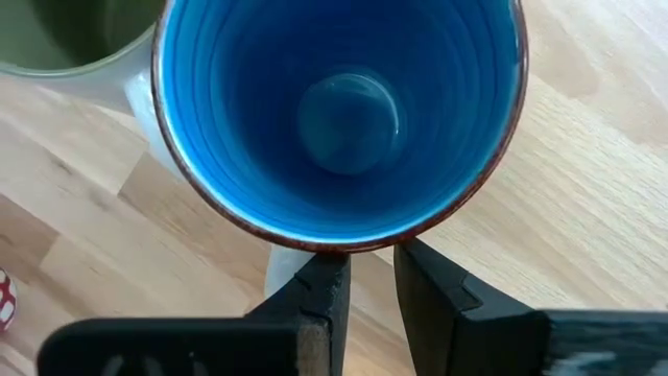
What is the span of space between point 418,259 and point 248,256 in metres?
0.170

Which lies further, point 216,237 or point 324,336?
point 216,237

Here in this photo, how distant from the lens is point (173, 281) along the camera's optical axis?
0.232 m

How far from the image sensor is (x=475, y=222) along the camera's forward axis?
0.180 meters

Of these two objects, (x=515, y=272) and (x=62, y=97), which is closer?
(x=515, y=272)

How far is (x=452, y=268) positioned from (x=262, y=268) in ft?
0.571

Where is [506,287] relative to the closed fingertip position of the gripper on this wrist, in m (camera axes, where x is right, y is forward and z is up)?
(0.079, 0.071, -0.034)

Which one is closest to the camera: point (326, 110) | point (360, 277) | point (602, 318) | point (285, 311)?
point (602, 318)

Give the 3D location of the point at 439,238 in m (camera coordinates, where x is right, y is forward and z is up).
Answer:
(0.054, 0.182, -0.026)

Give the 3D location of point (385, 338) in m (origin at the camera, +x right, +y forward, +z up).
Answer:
(0.031, 0.227, -0.101)

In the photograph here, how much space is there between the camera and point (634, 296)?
0.581ft

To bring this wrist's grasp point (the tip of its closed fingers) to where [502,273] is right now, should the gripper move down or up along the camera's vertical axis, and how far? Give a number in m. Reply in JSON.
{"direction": "down", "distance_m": 0.026}

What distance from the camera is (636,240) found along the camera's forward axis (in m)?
0.177

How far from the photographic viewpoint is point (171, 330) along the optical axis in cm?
3.5

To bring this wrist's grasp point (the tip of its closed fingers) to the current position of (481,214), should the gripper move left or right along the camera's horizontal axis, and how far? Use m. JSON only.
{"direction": "right", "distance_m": 0.065}

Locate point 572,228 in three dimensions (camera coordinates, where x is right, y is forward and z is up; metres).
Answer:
(0.124, 0.178, -0.021)

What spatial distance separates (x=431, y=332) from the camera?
0.240 ft

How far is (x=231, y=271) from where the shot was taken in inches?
9.07

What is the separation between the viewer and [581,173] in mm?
177

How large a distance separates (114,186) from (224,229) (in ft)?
0.273

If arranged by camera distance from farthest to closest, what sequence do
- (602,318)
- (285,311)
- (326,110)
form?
1. (326,110)
2. (285,311)
3. (602,318)

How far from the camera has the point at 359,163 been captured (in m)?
0.168

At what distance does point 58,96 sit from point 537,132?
306mm

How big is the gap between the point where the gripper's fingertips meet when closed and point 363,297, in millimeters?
130

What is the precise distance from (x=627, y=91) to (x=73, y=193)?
0.346 m

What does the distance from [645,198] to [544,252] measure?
0.194 ft

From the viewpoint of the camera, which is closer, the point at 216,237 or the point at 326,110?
the point at 326,110
